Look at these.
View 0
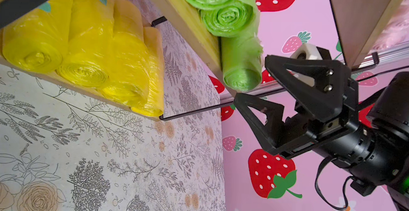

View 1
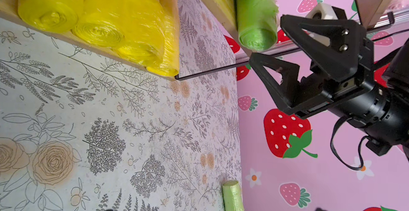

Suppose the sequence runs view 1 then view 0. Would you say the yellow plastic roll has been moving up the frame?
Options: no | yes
no
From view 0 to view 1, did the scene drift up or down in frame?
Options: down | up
up
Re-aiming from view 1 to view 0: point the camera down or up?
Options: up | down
up
